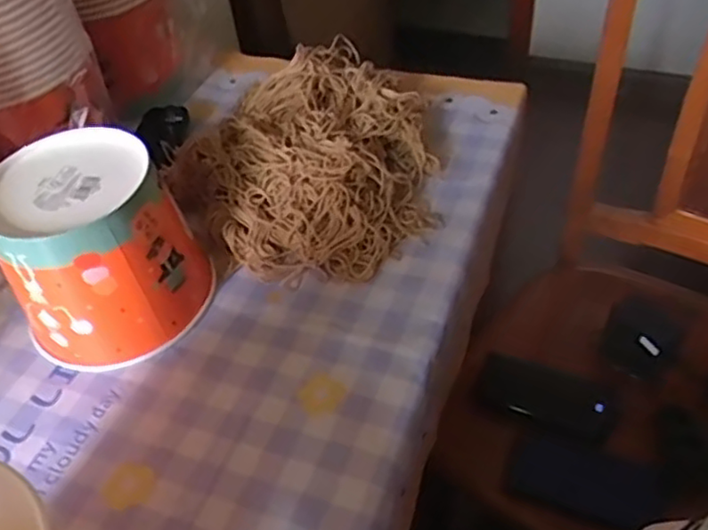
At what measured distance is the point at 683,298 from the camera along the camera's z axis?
0.951m

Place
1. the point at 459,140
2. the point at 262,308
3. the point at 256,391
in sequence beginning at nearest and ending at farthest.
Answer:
1. the point at 256,391
2. the point at 262,308
3. the point at 459,140

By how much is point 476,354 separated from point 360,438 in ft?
2.055

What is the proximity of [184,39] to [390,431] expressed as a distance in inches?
21.80

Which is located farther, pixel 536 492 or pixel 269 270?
pixel 536 492

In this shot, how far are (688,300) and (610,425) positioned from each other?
0.969ft

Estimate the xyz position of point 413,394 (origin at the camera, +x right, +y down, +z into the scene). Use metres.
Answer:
(0.045, 0.098, 0.497)

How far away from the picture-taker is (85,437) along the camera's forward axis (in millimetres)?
499

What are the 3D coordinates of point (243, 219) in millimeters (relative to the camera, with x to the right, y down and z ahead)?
(-100, -41, 595)

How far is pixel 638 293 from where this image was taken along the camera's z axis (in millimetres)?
979

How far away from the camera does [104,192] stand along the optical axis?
493 mm

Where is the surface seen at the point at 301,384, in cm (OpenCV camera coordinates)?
(-4.1, 9.3, 51.0)

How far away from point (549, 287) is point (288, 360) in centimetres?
61.2

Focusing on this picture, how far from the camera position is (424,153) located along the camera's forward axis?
2.125ft

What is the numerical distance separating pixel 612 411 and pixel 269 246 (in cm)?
45.7

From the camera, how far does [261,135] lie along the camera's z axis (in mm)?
622

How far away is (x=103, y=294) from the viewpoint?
0.497 metres

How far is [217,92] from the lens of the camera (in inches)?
32.42

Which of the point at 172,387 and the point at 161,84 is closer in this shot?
the point at 172,387

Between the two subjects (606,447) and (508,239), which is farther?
(508,239)

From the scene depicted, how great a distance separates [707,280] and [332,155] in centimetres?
61.1

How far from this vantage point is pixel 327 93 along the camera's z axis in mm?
718

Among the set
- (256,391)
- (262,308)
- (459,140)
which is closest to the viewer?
(256,391)
